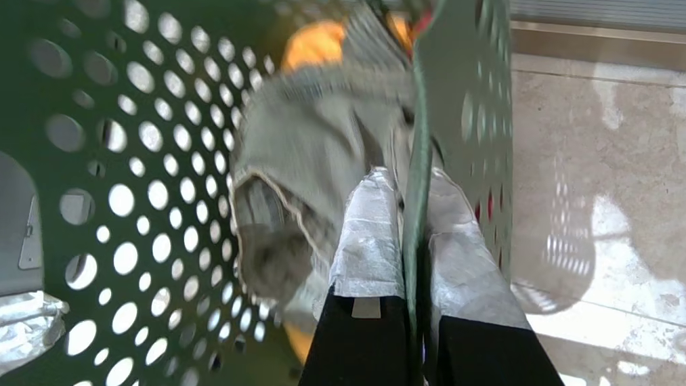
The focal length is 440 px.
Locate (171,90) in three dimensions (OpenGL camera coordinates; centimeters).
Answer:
(-10.7, 6.4, -28.2)

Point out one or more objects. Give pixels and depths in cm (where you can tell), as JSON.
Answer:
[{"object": "basket", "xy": [135, 155], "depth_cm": 26.5}, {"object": "orange cloth", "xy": [315, 44]}]

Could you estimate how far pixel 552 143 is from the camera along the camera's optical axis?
55.6 centimetres

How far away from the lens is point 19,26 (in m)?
0.213

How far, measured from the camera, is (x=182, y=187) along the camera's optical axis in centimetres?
29.2

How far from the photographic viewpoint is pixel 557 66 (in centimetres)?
54.3

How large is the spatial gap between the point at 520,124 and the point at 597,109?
9.3cm

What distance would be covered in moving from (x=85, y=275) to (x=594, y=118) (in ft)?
1.828

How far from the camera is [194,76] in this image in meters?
0.295

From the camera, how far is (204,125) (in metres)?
0.306

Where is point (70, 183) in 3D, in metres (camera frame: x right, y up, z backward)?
(-0.142, 0.005, -0.236)

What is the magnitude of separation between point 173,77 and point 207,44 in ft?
0.113

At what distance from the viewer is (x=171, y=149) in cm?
28.3

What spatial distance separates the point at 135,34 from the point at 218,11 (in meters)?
0.060

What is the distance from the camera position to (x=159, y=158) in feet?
0.908
